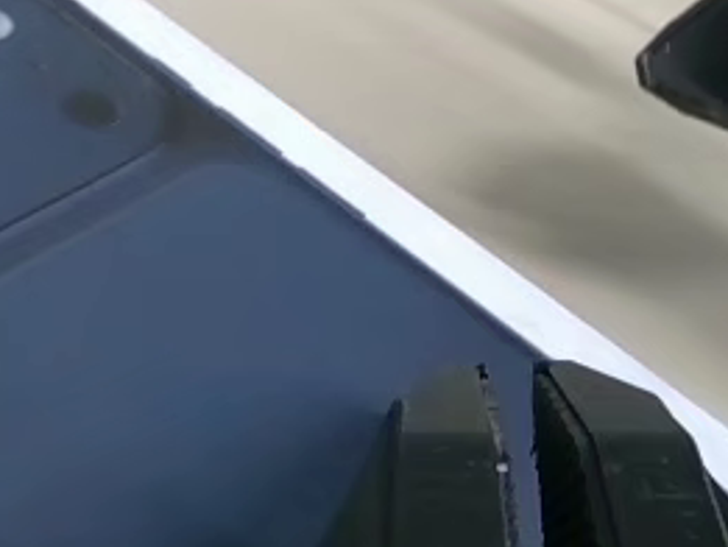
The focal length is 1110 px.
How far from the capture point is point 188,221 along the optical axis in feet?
0.435

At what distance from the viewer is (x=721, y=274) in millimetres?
269

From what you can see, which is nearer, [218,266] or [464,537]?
[464,537]

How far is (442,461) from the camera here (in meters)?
0.078

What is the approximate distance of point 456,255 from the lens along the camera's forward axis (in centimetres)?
14.3

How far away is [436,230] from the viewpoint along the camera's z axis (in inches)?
5.74

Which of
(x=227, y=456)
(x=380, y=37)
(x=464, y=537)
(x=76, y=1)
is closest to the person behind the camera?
(x=464, y=537)

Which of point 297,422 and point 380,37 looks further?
point 380,37

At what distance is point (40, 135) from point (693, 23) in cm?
13.4

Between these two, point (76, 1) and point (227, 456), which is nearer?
point (227, 456)

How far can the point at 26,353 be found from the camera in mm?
112

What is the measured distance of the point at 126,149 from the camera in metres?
0.140

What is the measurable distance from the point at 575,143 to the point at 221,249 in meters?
0.179

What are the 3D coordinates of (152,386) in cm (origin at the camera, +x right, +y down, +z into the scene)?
(-2.1, 1.2, 11.2)

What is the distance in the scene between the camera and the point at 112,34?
0.159m

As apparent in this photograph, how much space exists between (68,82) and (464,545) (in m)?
0.100

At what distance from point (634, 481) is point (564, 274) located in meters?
0.165

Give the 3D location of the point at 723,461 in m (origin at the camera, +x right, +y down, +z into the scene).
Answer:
(0.047, 0.025, 0.141)

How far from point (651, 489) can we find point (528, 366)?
0.062 meters

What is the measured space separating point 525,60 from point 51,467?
0.248m

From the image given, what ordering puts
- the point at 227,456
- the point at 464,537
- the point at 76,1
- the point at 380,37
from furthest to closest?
the point at 380,37 > the point at 76,1 > the point at 227,456 > the point at 464,537

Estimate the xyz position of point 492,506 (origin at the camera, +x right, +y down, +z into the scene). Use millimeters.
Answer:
(9, 15, 72)

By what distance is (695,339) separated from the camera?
9.39 inches
